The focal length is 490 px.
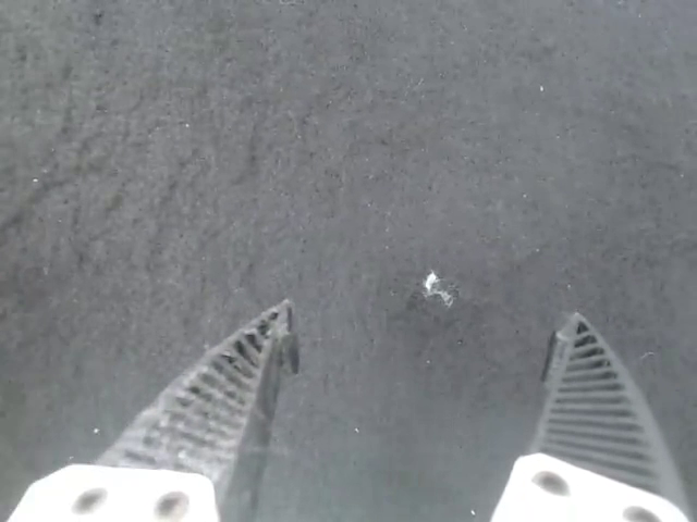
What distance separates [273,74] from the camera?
0.196 m

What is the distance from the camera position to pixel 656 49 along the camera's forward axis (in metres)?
0.200

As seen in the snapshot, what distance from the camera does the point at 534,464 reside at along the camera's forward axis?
0.075 metres

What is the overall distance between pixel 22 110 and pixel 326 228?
0.415 ft

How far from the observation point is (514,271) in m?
0.182

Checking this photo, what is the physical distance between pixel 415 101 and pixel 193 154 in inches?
3.48

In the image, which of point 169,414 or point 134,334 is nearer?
point 169,414

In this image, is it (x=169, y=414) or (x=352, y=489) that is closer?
(x=169, y=414)

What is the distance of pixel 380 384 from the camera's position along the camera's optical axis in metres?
0.173

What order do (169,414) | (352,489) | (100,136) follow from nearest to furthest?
(169,414) < (352,489) < (100,136)

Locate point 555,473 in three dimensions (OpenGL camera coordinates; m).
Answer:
(0.032, -0.033, -0.074)

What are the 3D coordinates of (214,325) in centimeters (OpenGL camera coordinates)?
(-4.6, -2.6, -17.6)

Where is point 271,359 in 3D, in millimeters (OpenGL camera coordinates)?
(-16, -24, -110)

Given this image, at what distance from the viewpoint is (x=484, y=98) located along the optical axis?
195 mm

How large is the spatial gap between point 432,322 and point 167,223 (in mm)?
104

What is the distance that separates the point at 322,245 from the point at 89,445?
0.344ft

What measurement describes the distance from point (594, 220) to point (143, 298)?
0.168 metres

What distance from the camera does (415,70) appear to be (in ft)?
0.645

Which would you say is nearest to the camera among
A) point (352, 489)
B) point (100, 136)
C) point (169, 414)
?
point (169, 414)

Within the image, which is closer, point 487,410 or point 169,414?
point 169,414

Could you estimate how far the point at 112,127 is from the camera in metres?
0.191

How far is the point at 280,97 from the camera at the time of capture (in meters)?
0.194

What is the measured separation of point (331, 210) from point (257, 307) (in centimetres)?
4.5
